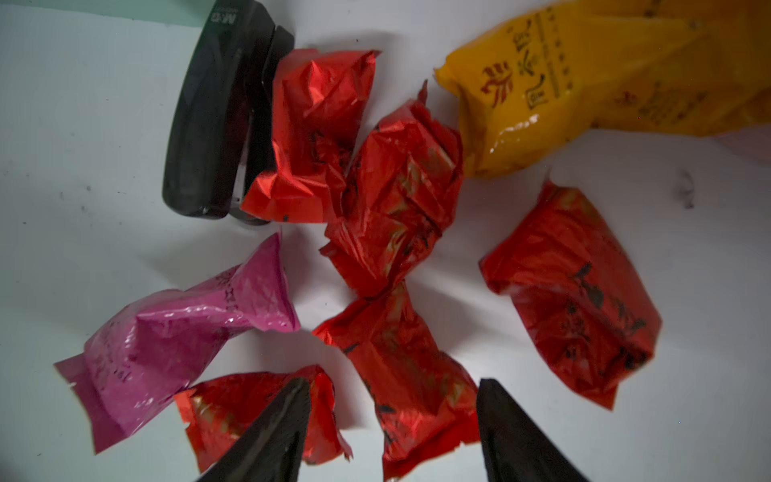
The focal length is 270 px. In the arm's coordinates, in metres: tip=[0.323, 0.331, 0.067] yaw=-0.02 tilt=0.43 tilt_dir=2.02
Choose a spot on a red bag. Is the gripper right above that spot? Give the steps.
Red bag: at (413, 367)
Going straight down, the gripper lands at: (398, 360)
Error right in the picture ~ 0.006 m
Error up in the picture ~ -0.004 m
Picture right, in the arm's axes = (cos(yaw), sin(yaw)) = (cos(-0.02), sin(-0.02)) = (1.000, -0.020)
Picture up, in the arm's axes = (-sin(yaw), cos(yaw)) = (0.020, 1.000)
Move = error right * picture right + error up * picture up = 0.006 * (1.000, -0.020) + (-0.004) * (0.020, 1.000) = (0.006, -0.004) m
New position = tip + move = (0.323, 0.331) + (0.006, -0.004) = (0.329, 0.327) m
Length of the move = sqrt(0.006**2 + (-0.004)**2) = 0.007 m
Lined up (within 0.02 m)? 0.007 < 0.02, so yes
